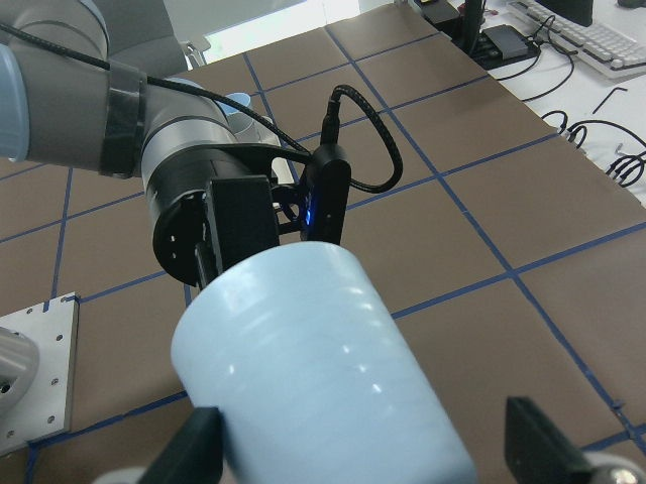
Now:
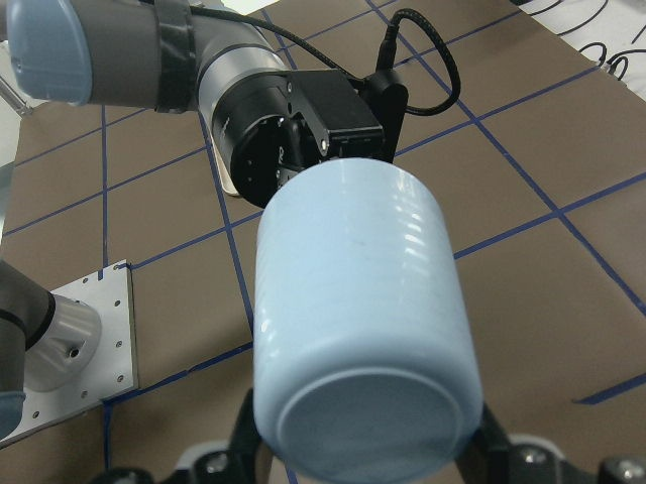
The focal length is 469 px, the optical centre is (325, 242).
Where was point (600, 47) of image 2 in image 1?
[561, 115]
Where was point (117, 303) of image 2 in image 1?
[59, 337]
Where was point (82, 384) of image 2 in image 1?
[9, 423]
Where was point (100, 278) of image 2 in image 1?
[45, 310]
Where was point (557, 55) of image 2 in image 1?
[520, 120]
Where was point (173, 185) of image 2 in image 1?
[134, 218]
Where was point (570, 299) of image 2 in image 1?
[519, 363]
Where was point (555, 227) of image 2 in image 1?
[508, 287]
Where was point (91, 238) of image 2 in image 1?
[42, 267]
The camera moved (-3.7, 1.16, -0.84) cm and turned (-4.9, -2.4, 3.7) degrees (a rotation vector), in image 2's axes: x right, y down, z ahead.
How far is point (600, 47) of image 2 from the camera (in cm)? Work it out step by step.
Match in image 1: (561, 115)
Lens distortion: small
With the camera's turn undone = (561, 115) rotated by (4.9, 2.4, -3.7) degrees = (583, 51)
Parallax in x = 583 - 600 = -17 px
Pixels from centre = 583 - 325 = 258 px
Depth = (focal length * move right - pixels from centre * move ahead) / parallax = (469 * (-3.7) - 258 * (-0.84)) / (-17) = (-1735.3 - (-216.72)) / (-17) = -1518.58 / (-17) = 89.3 cm
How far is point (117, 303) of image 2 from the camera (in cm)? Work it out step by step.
Match in image 1: (59, 337)
Lens distortion: small
With the camera's turn undone = (59, 337) rotated by (4.9, 2.4, -3.7) degrees = (93, 310)
Parallax in x = 93 - 117 = -24 px
Pixels from centre = 93 - 325 = -232 px
Depth = (focal length * move right - pixels from centre * move ahead) / parallax = (469 * (-3.7) - (-232) * (-0.84)) / (-24) = (-1735.3 - 194.88) / (-24) = -1930.18 / (-24) = 80.4 cm
